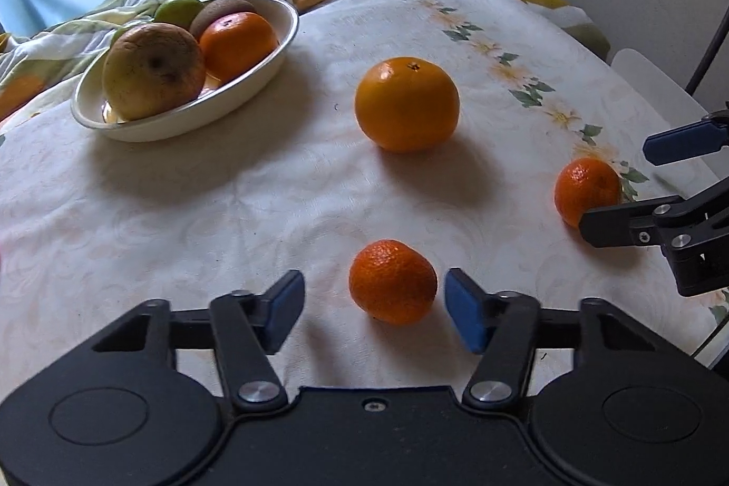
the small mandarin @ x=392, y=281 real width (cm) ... 3.5
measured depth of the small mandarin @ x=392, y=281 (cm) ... 14.1
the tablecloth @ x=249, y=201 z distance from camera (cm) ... 20.2
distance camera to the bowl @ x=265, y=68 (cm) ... 23.3
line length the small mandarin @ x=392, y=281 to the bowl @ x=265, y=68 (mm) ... 162
